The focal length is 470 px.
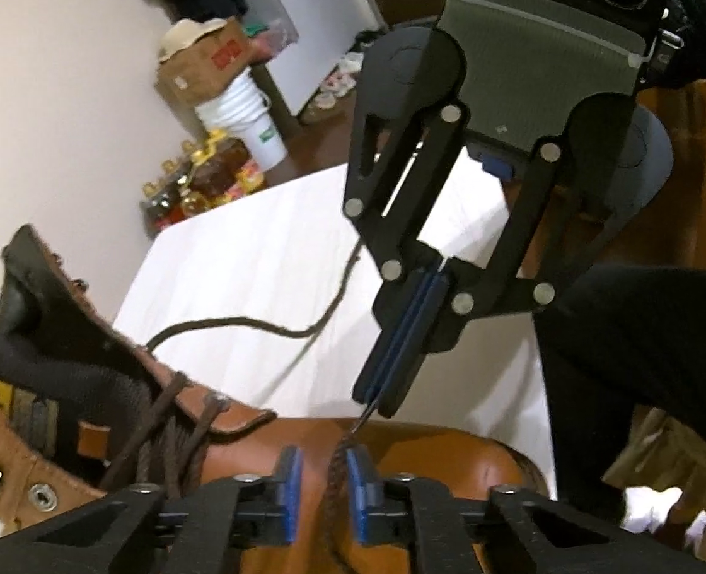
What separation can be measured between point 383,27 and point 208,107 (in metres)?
1.954

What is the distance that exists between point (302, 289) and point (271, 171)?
1.864 meters

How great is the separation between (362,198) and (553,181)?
2.49 inches

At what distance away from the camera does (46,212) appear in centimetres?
138.2

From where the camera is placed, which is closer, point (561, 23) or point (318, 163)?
point (561, 23)

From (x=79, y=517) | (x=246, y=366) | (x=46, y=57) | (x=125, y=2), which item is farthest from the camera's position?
(x=125, y=2)

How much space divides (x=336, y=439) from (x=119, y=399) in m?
0.094

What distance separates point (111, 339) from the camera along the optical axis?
175 mm

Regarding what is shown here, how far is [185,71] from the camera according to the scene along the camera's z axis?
1765 millimetres

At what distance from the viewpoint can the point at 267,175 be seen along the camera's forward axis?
213.9 cm

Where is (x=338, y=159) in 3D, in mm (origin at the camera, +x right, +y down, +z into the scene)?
(-59, -546, 1980)

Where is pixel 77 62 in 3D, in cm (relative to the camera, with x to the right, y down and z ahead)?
(-104.0, -91.4, 146.5)

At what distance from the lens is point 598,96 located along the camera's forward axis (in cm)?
13.1

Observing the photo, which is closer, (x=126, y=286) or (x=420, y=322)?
(x=420, y=322)

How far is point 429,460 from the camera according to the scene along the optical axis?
175 millimetres

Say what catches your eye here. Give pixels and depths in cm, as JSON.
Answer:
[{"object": "white bench", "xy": [270, 279], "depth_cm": 40.0}, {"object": "white bucket", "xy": [242, 115], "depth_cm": 199.1}, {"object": "cardboard box", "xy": [210, 62], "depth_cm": 178.4}, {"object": "tan leather boot", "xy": [422, 456], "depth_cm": 17.7}]

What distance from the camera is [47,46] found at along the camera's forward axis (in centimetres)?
132.7

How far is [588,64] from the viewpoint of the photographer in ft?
0.428
